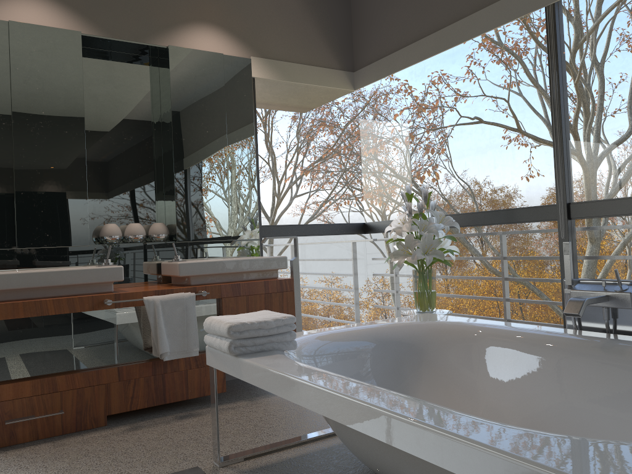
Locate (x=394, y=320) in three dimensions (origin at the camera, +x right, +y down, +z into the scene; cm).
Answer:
(42, 47, 289)

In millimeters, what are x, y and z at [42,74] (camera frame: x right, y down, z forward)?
(-1633, -934, 3265)

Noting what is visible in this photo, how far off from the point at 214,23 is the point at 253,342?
2.64 meters

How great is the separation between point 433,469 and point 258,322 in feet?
2.88

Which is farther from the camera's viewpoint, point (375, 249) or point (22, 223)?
point (375, 249)

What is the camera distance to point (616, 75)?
4.50m

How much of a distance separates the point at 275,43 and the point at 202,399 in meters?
2.62

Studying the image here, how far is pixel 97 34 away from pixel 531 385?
319 cm

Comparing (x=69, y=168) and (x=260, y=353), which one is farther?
(x=69, y=168)

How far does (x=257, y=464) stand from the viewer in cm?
233

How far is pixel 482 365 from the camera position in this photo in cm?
249

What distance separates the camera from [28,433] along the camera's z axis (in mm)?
2748

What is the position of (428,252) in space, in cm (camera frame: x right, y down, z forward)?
(67, 12, 324)

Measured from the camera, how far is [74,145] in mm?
3342

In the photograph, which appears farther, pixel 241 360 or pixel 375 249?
pixel 375 249

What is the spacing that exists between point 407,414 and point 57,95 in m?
2.95

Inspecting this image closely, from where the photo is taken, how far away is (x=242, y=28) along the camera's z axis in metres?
4.02

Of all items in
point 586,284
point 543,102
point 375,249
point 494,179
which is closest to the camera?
point 586,284

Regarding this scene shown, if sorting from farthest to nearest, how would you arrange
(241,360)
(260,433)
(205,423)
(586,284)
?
(205,423) → (260,433) → (586,284) → (241,360)

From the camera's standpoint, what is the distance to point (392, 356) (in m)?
2.65

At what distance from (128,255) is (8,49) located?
1.39 m

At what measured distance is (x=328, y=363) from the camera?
247cm

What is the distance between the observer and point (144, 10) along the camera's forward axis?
3.64 meters
